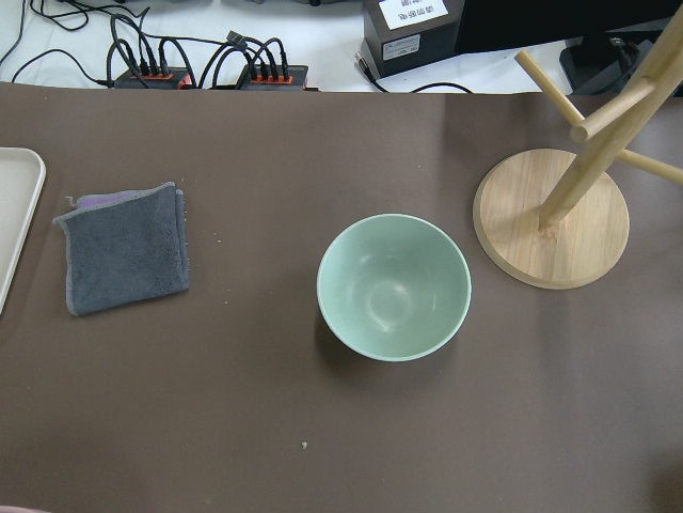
Going straight from the surface at (578,409) to the surface at (301,423) covers 9.8in.
The surface at (266,230) lies at a distance from the surface at (171,485) of about 10.1in.
The picture puts the surface at (266,230) at a depth of 20.5in.
The estimated depth of the surface at (578,409) from the camera is 17.2in.
Of the surface at (301,423) and the surface at (205,211), the more distant from the viewpoint is the surface at (205,211).
Seen from the camera, the surface at (455,146) lies further off than the surface at (171,485) by about 3.8in.
